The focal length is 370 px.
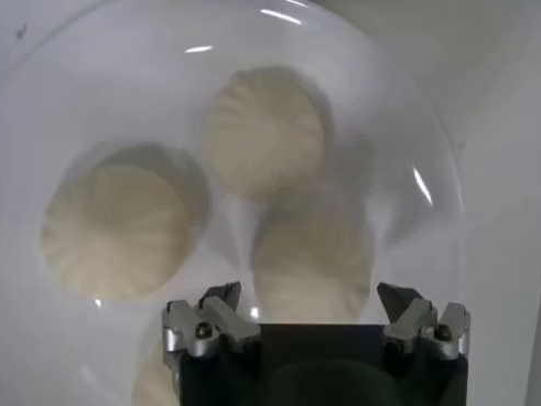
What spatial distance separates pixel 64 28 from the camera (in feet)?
0.754

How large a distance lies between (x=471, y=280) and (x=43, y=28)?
1.120 ft

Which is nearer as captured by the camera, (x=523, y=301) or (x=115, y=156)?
(x=115, y=156)

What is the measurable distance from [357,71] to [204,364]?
0.678ft

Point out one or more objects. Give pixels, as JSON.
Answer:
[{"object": "plated steamed baozi", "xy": [310, 264]}]

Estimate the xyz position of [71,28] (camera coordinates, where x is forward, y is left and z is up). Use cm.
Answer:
(23.3, 12.3, 10.8)

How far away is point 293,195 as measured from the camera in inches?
9.71

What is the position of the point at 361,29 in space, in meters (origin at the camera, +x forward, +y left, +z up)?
(0.263, -0.067, 0.126)

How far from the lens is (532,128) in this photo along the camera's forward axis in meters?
0.284

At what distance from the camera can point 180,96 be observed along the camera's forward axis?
237mm

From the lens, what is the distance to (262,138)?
0.764 ft

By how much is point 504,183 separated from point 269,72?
20.3cm

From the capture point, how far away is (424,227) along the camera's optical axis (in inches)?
10.40

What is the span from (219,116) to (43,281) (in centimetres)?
14.5

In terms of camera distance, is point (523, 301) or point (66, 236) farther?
point (523, 301)

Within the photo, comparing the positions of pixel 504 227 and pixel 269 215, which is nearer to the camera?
pixel 269 215

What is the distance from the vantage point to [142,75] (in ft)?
0.757

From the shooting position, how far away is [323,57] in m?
0.247
